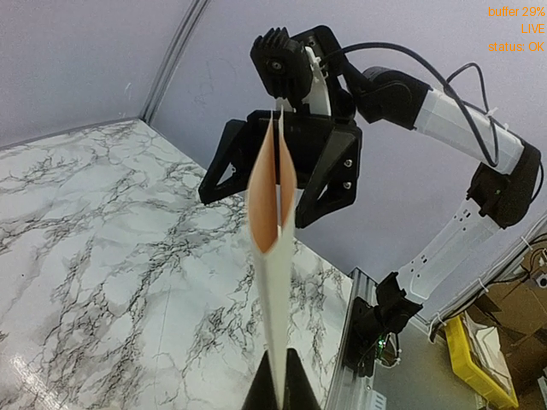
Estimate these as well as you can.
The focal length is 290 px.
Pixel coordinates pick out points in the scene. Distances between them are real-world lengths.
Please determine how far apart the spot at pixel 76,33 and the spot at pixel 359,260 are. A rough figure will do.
around 83 centimetres
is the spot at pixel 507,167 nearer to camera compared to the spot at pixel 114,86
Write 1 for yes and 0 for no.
1
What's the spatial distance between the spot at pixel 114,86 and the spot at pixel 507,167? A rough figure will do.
around 78 centimetres
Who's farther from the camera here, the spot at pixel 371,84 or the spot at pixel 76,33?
the spot at pixel 76,33
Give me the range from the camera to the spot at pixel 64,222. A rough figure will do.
around 36 centimetres
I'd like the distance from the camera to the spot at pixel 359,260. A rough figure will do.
around 73 centimetres
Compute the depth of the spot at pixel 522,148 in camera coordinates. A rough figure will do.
around 28 centimetres
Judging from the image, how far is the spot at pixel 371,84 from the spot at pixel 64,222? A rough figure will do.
around 46 centimetres
